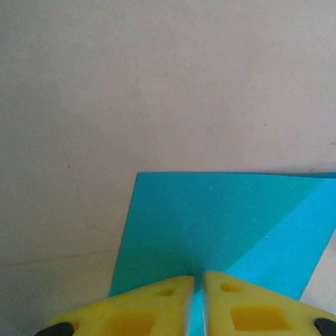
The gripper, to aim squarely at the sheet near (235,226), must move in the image up.
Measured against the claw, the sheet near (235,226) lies right.
